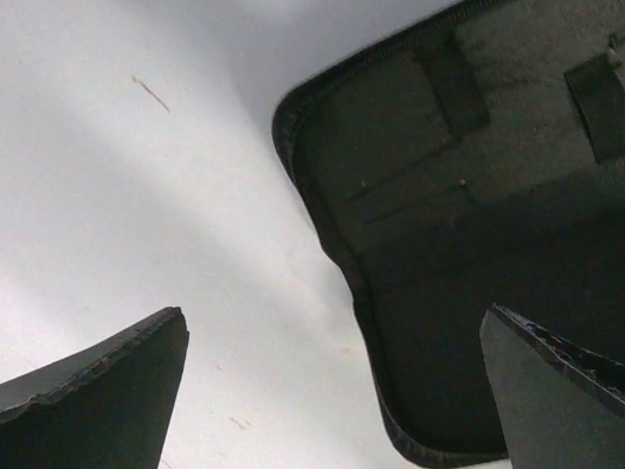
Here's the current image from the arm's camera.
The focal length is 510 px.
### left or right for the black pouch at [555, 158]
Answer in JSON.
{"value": "right"}

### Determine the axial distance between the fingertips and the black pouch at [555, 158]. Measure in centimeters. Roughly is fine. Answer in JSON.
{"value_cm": 9}

